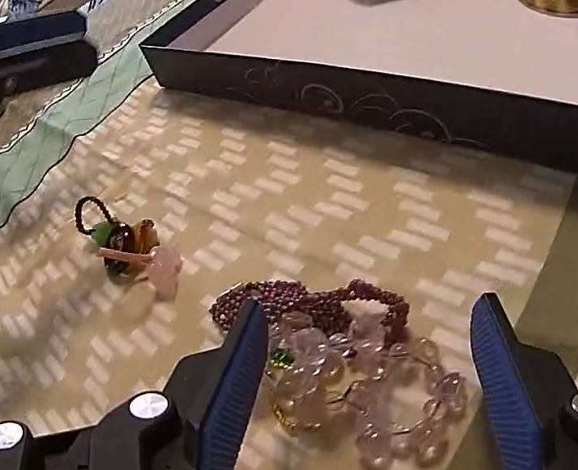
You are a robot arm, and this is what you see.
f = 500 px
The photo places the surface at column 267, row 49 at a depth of 294 millimeters.
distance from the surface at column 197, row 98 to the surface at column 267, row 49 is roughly 53 millimeters
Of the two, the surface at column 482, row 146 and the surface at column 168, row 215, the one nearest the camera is the surface at column 482, row 146.
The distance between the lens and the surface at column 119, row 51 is 383 millimeters.
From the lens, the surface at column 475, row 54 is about 226 millimeters away.
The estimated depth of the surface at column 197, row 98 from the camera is 287 millimeters.
